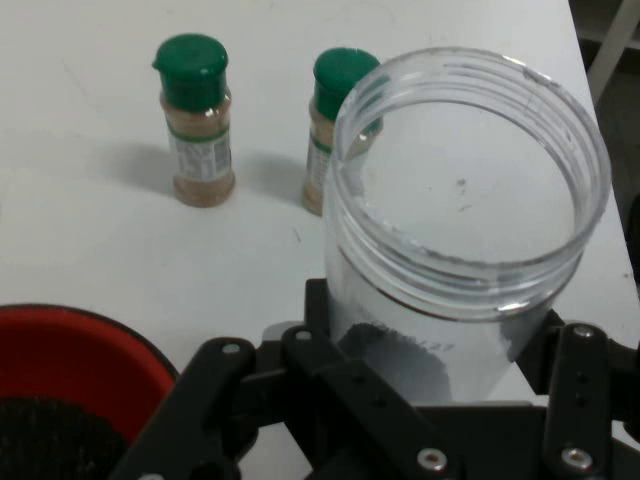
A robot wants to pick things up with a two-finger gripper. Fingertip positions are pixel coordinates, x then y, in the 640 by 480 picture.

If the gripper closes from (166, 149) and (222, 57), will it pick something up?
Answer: Yes

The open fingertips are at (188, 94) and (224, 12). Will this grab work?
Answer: No

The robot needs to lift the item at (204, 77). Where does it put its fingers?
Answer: [[137, 104], [250, 98]]

